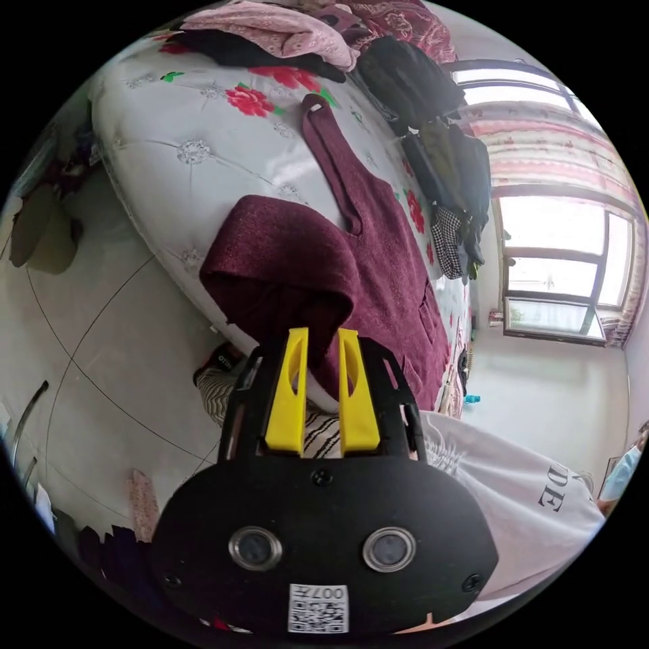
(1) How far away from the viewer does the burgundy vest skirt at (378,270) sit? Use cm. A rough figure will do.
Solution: 31 centimetres
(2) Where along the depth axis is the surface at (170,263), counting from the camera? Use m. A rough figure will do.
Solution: 0.15 metres
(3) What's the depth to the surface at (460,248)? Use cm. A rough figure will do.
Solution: 55 centimetres
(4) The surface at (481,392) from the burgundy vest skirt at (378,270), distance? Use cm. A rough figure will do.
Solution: 220 centimetres
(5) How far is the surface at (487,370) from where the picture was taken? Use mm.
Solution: 1684 millimetres
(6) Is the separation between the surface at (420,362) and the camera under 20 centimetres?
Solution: no
